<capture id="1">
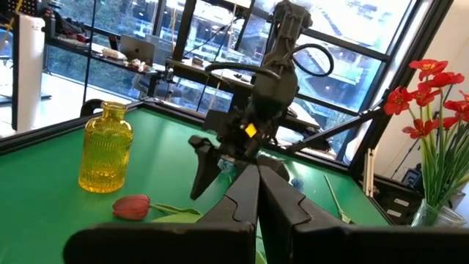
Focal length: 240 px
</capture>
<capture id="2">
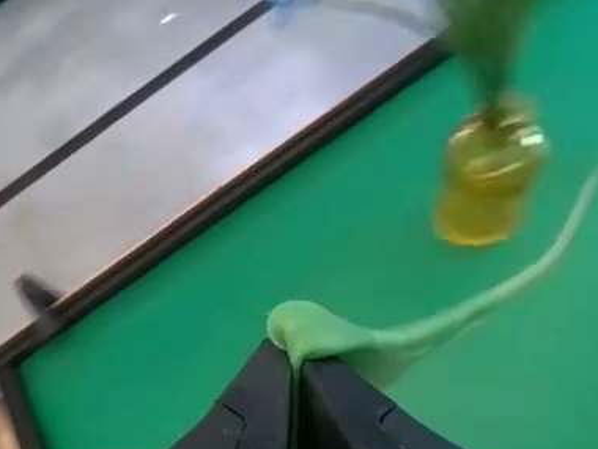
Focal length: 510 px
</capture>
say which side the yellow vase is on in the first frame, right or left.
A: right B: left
B
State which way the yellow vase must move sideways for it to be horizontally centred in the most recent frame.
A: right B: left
B
